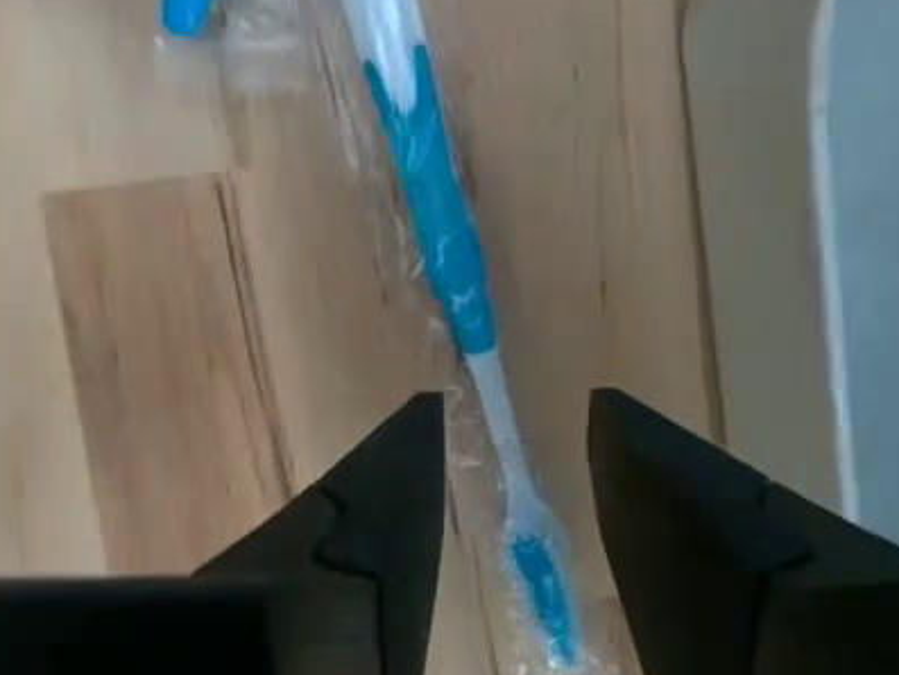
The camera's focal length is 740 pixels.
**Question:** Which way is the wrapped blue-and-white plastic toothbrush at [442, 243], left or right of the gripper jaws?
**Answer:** left

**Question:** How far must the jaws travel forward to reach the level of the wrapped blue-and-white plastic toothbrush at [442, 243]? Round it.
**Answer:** about 4cm

